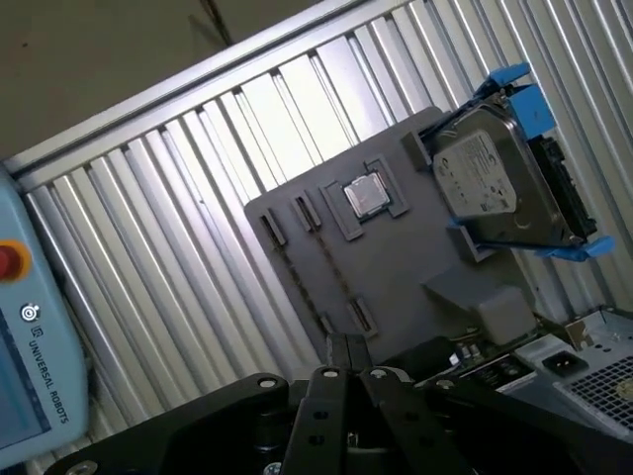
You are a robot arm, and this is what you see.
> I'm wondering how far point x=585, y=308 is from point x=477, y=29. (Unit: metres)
Around 0.285 m.
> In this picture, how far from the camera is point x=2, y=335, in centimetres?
Around 34.5 cm.
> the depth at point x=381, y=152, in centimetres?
Around 35.9 cm.
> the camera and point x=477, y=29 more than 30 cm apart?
Yes.
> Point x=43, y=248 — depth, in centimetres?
Around 37.2 cm.
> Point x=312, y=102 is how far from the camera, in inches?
Around 14.3 in.
